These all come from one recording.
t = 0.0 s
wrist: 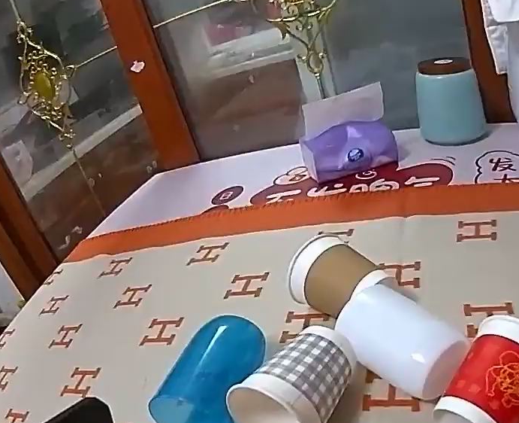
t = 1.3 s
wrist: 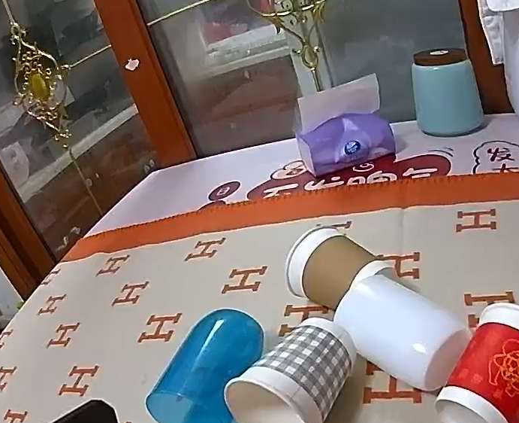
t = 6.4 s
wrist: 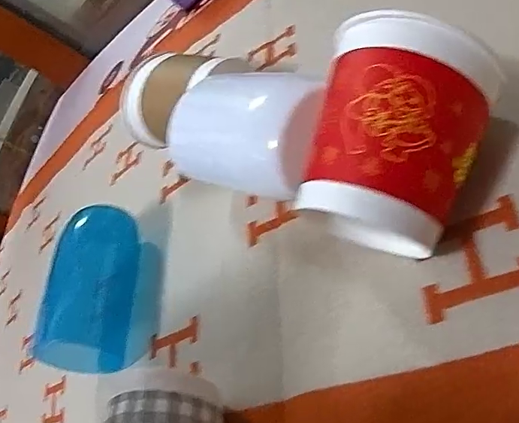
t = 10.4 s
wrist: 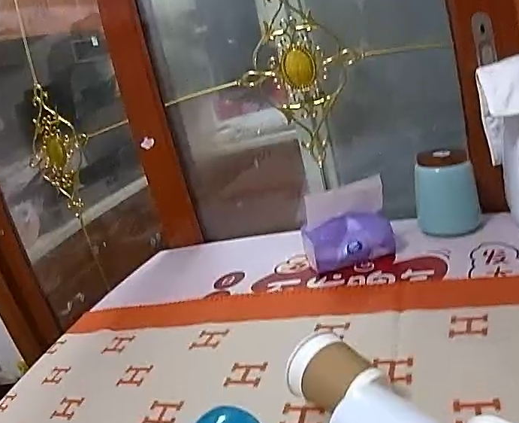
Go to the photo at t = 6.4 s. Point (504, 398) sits twelve centimetres from the camera.
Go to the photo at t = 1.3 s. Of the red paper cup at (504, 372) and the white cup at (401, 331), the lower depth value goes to the red paper cup.
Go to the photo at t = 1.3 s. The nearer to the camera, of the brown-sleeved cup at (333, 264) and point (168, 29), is the brown-sleeved cup at (333, 264).
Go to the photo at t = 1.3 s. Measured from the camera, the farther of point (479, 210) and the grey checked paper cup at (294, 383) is point (479, 210).
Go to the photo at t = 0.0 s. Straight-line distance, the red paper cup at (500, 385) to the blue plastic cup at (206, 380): twenty-one centimetres.
